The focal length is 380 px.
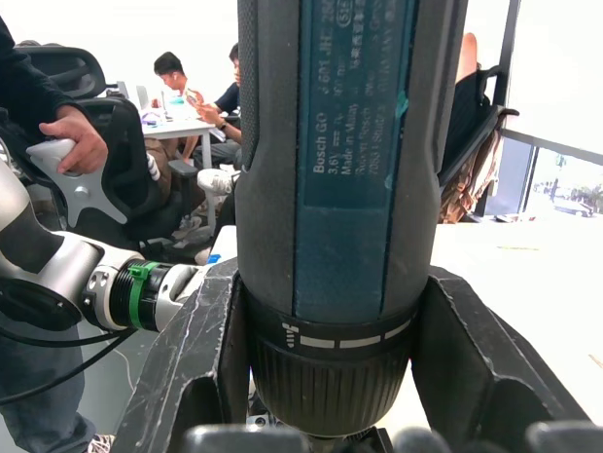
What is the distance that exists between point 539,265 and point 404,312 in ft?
1.700

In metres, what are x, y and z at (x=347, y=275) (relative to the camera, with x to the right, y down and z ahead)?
(0.008, 0.008, 0.064)

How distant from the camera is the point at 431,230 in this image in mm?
68

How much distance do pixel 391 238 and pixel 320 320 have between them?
0.019 m

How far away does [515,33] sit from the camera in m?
1.164

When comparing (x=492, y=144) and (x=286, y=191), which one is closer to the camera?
(x=286, y=191)

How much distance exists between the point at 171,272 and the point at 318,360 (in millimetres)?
243

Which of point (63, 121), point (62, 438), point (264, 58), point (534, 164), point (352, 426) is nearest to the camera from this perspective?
point (264, 58)

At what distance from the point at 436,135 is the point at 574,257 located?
57.8cm

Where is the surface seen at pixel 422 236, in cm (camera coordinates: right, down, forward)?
(2.1, 0.2, 6.7)

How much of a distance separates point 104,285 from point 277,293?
0.266 metres

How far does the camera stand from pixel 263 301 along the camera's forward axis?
0.071 metres

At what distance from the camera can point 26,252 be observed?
0.269 m

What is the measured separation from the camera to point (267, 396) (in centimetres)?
8.3

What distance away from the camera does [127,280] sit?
0.290m

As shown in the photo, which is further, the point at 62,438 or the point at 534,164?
the point at 534,164

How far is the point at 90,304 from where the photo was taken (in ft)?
0.945

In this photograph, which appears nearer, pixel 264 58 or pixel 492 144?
pixel 264 58

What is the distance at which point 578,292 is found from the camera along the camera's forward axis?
1.412 ft

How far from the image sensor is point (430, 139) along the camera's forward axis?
0.202ft

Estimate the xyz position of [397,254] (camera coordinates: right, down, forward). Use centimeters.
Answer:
(1.6, 0.5, 6.5)

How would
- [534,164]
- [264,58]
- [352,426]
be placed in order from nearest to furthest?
[264,58] → [352,426] → [534,164]

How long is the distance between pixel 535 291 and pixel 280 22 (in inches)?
18.82
